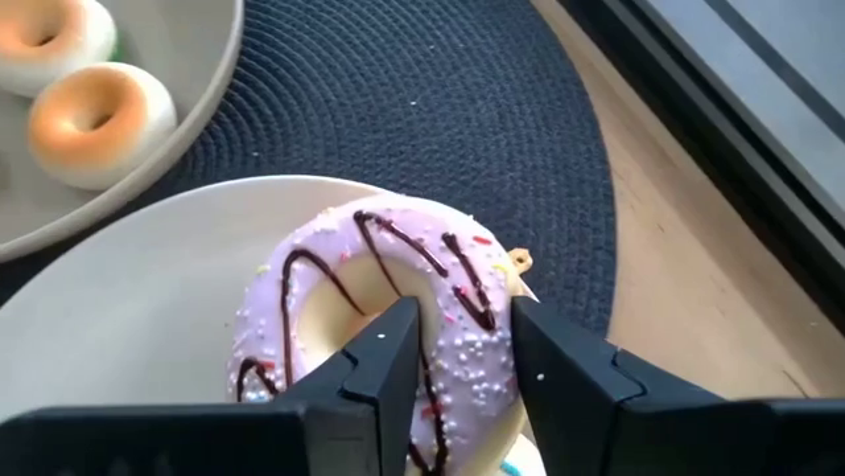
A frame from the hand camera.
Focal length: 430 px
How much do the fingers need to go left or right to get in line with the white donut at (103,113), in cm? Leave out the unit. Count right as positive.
-12.9
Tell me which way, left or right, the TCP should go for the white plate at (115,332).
left
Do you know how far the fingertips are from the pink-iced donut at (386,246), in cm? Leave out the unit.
2.7
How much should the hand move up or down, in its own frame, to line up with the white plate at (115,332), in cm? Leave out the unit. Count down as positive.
+2.5
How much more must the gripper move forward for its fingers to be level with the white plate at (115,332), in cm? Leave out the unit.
2.8
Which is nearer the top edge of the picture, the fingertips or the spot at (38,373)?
the fingertips
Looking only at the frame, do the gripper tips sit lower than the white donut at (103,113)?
yes
